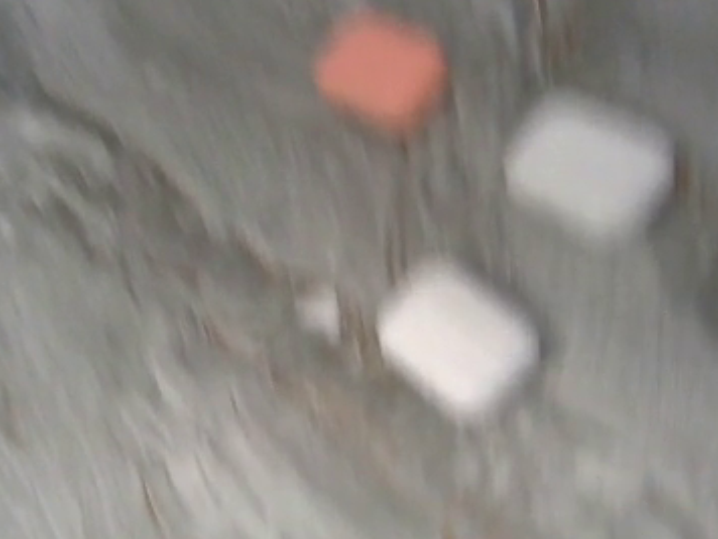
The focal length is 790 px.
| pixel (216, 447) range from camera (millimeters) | 332 |
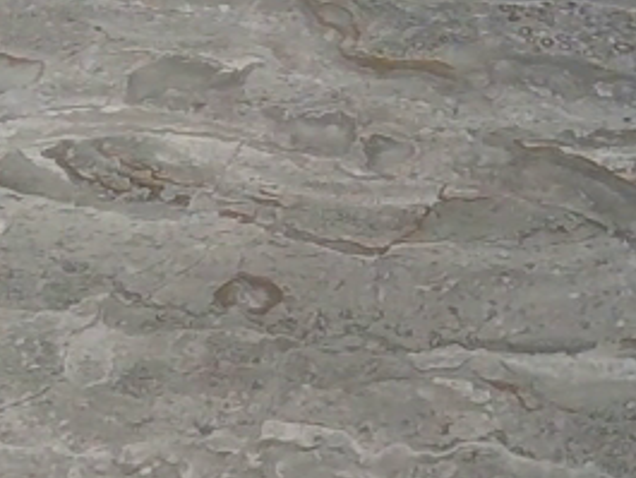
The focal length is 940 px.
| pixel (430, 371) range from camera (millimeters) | 188 |
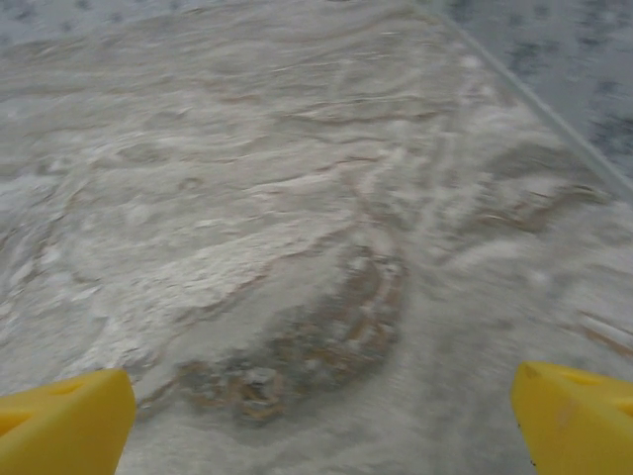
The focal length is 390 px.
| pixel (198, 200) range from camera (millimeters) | 231 |
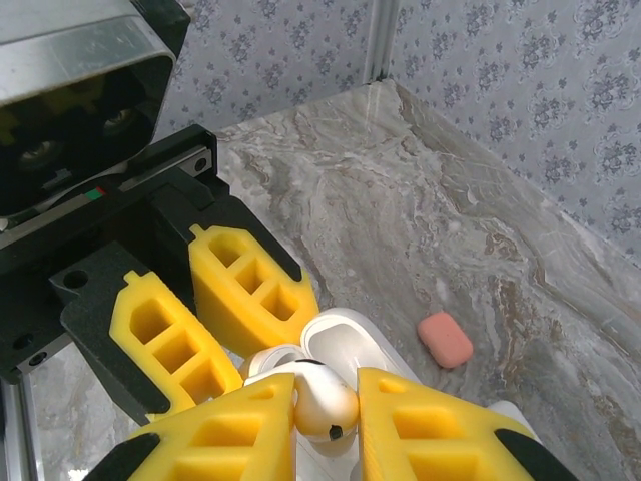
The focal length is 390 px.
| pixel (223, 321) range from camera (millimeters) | 138 |
